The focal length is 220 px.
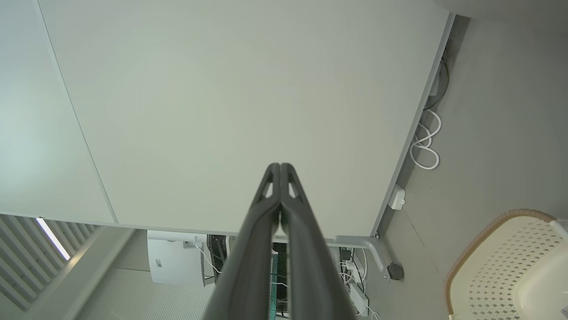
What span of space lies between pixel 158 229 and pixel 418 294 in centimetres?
109.8

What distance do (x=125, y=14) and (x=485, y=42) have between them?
0.959m

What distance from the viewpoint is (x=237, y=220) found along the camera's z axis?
95.7 centimetres

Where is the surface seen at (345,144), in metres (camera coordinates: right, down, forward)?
(0.220, -0.051, 0.761)

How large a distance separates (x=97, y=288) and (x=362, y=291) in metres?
2.663

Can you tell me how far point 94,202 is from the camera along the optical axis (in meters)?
0.902

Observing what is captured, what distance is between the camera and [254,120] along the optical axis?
2.370ft

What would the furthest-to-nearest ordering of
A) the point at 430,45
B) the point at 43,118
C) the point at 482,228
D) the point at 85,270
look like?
1. the point at 85,270
2. the point at 43,118
3. the point at 430,45
4. the point at 482,228

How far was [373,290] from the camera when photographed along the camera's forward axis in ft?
3.587

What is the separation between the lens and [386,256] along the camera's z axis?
3.230 feet

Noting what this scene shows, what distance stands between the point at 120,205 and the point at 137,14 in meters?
0.757

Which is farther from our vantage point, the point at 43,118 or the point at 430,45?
the point at 43,118

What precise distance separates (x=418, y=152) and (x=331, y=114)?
0.378 metres

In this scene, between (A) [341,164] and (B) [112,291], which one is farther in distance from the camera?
(B) [112,291]

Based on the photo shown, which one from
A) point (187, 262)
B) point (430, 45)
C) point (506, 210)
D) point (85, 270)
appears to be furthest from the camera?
point (85, 270)

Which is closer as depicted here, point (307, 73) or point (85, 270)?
point (307, 73)

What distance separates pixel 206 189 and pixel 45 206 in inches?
30.16

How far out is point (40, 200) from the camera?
90.3cm

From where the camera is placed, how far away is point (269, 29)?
591mm

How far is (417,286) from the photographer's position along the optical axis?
29.77 inches

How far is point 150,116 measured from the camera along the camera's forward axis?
71.7 centimetres

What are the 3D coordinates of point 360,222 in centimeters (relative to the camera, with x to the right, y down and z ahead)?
(34.3, 28.3, 95.3)

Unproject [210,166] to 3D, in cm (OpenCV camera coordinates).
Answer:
(-27.2, 3.1, 81.7)
